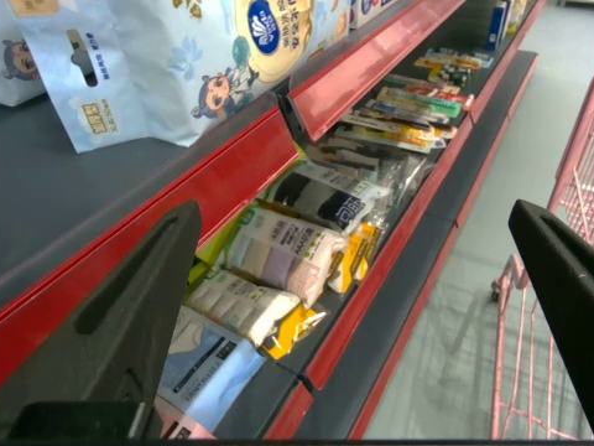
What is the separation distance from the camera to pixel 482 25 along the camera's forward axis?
1349 millimetres

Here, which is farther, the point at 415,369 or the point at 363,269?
the point at 415,369

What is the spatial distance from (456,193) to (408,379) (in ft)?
2.135

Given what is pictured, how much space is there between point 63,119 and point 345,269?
1.624 feet

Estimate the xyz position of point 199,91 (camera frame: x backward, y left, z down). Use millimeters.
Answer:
(-230, 53, -72)

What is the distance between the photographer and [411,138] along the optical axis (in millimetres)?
951

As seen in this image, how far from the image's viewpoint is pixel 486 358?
1.078 metres

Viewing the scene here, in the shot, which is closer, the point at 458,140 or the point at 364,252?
the point at 364,252

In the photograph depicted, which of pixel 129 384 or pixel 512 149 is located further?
pixel 512 149

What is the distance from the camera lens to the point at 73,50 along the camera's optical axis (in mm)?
222

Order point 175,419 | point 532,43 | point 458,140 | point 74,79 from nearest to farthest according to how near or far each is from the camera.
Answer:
point 74,79 < point 175,419 < point 458,140 < point 532,43

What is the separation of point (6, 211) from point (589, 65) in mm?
3051

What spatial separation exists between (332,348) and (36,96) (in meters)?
0.482

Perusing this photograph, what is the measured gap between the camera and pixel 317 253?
64.1cm

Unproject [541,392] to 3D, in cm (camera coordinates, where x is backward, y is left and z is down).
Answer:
(-99.7, -63.1, 43.7)

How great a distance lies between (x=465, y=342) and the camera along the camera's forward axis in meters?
1.112

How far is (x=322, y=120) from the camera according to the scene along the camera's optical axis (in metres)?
0.316

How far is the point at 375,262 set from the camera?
0.702 m

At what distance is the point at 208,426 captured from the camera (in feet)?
1.668

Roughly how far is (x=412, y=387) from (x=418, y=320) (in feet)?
0.664

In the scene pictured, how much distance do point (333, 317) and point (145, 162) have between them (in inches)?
18.32

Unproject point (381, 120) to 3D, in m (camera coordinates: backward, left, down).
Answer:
(-0.991, -0.208, -0.249)

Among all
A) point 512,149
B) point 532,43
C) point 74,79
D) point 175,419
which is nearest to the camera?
point 74,79
